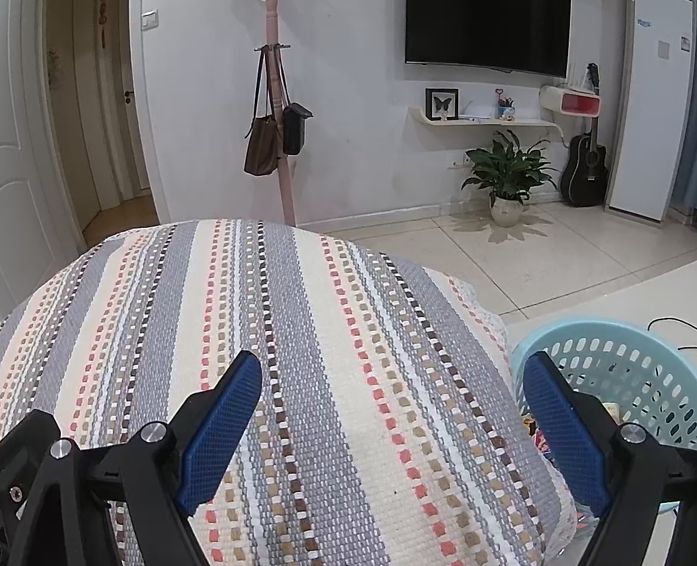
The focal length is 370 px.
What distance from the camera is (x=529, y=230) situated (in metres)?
1.90

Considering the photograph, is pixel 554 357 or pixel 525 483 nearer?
pixel 525 483

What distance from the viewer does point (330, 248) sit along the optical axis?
380 mm

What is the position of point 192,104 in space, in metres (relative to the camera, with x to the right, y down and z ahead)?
(-0.766, -0.819, 1.484)

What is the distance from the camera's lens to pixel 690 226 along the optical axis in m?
1.82

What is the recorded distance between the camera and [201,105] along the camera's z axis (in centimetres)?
149.7

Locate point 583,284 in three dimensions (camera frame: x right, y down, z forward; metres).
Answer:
(1.088, 0.018, 1.466)

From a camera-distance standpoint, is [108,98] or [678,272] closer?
[678,272]

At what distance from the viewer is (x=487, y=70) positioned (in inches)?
65.21

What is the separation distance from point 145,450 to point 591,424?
0.335 feet

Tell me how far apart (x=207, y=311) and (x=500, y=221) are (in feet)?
6.23

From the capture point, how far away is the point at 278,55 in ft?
4.14

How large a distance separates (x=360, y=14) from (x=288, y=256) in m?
1.60

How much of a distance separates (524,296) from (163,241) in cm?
141.6

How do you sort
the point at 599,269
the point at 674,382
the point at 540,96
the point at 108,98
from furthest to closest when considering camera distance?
the point at 108,98 > the point at 540,96 > the point at 599,269 > the point at 674,382

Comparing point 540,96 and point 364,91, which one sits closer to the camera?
point 364,91

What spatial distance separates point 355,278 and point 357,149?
62.84 inches

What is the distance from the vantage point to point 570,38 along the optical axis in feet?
5.20

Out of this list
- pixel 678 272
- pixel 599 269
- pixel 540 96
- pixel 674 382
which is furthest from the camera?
pixel 540 96

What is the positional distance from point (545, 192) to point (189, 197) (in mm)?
2187

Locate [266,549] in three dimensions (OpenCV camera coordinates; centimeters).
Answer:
(-5.0, 14.5, 15.8)

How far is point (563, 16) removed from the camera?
56.73 inches

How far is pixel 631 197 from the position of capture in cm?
191.5
